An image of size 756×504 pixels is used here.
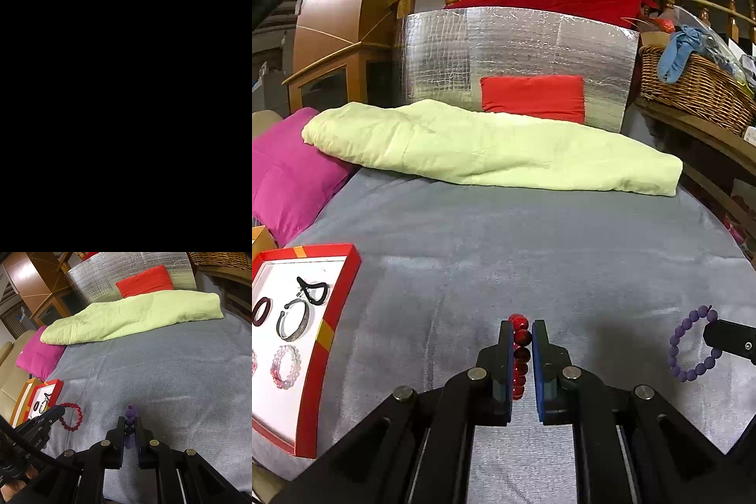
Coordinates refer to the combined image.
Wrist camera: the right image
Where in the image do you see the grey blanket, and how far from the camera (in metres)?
(520, 252), 0.310 metres

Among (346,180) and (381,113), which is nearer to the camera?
(381,113)

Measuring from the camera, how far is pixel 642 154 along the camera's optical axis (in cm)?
45.2

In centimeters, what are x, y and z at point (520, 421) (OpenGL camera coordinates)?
(1.2, -13.9, -16.0)

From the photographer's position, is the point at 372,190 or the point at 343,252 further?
the point at 372,190

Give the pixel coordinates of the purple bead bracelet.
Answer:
(692, 345)

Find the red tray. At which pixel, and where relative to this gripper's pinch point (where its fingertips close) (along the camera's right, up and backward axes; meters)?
(326,322), offset (-0.196, -0.027, -0.062)

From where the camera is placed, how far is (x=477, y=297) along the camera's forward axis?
25.6cm

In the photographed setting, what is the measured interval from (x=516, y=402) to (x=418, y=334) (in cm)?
11.6

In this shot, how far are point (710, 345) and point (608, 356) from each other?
0.108 metres

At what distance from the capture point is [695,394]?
0.154 metres

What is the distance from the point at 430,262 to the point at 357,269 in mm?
104

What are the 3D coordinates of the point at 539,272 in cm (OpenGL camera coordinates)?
(4.3, -2.4, -28.4)

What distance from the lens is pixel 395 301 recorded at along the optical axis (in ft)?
0.808

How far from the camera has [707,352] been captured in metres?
0.187

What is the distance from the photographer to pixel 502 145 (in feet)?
1.414

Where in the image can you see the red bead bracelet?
(520,351)

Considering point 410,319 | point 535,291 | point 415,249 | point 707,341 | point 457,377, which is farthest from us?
point 415,249

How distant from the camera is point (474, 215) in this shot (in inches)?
14.66

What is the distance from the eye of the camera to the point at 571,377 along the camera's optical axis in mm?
72

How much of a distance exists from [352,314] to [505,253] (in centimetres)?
20.6
